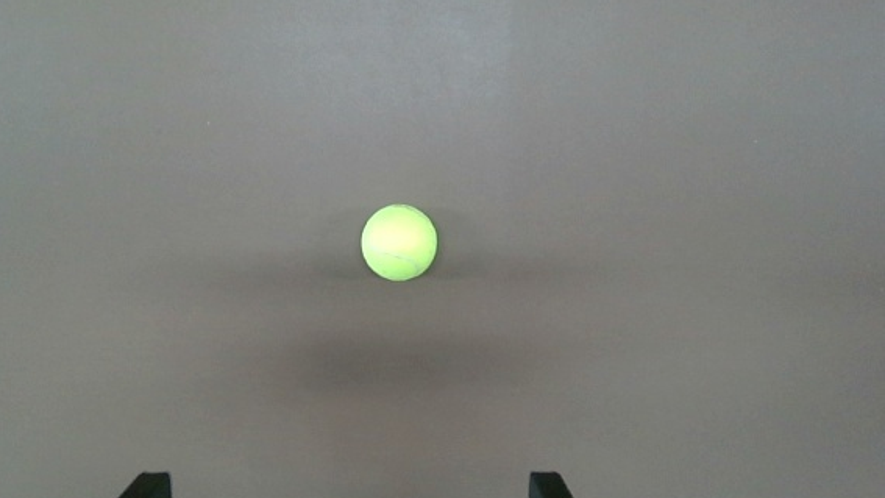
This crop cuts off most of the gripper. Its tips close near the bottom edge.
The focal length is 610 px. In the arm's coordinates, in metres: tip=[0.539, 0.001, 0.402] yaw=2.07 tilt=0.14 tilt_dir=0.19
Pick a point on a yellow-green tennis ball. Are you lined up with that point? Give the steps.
Yellow-green tennis ball: pixel (397, 238)
Going straight down, the gripper lands at: (396, 234)
Gap right in the picture ≈ 0.001 m
Gap up in the picture ≈ -0.003 m
Picture right, in the arm's axes = (cos(yaw), sin(yaw)) = (cos(2.07), sin(2.07)) = (-0.479, 0.878)
Picture up, in the arm's axes = (-sin(yaw), cos(yaw)) = (-0.878, -0.479)
Move = gap right × picture right + gap up × picture up = 0.001 × (-0.479, 0.878) + (-0.003) × (-0.878, -0.479) = (0.002, 0.002) m
Target = tip + move = (0.539, 0.001) + (0.002, 0.002) = (0.541, 0.003) m
Distance to move = √(0.002² + 0.002²) = 0.003 m
Lined up (within 0.02 m)? 0.003 < 0.02, so yes
